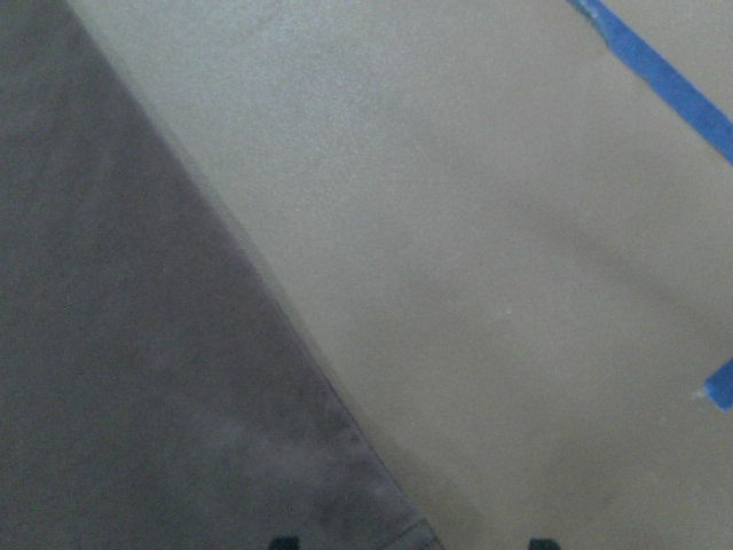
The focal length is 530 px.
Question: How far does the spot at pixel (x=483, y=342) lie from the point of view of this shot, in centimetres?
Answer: approximately 16.8 cm

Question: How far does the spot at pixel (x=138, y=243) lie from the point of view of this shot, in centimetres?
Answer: approximately 19.1 cm

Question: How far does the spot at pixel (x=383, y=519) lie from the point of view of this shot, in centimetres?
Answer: approximately 16.3 cm

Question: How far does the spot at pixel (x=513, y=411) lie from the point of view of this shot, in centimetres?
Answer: approximately 16.3 cm

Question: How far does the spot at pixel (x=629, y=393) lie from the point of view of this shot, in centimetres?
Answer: approximately 15.9 cm

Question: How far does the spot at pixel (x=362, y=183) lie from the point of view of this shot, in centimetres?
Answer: approximately 18.3 cm

